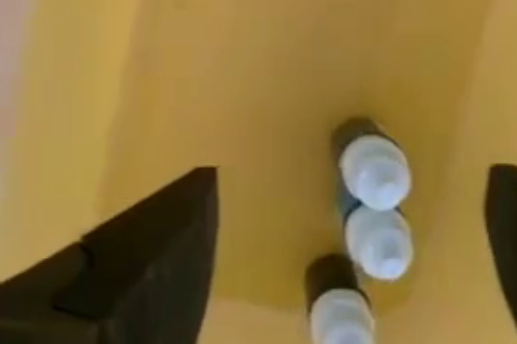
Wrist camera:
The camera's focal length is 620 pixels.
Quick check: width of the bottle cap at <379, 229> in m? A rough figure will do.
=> The estimated width of the bottle cap at <379, 229> is 0.02 m.
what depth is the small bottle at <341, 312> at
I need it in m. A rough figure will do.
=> The distance from the camera to the small bottle at <341, 312> is 0.17 m.
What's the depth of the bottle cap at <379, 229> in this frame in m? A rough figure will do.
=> The camera depth at the bottle cap at <379, 229> is 0.16 m.
